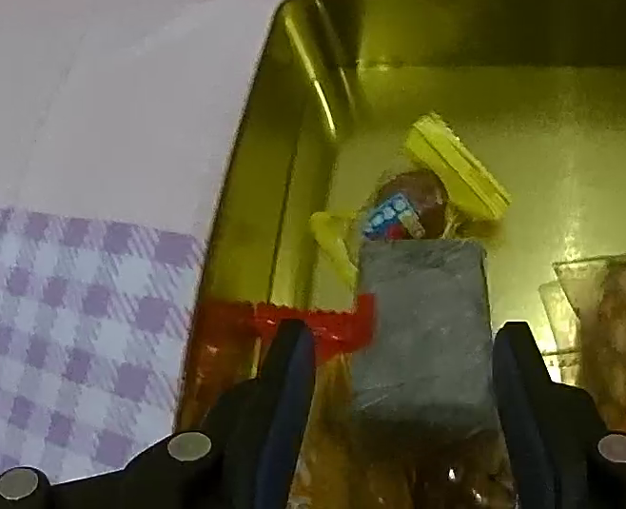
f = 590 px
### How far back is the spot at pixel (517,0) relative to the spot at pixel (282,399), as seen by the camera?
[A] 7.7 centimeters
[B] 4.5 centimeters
A

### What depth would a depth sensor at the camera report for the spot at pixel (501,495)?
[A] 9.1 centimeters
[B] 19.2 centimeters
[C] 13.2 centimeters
C

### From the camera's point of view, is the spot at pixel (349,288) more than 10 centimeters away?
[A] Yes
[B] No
A

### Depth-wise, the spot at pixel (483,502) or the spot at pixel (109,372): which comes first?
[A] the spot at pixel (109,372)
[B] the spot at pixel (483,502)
B

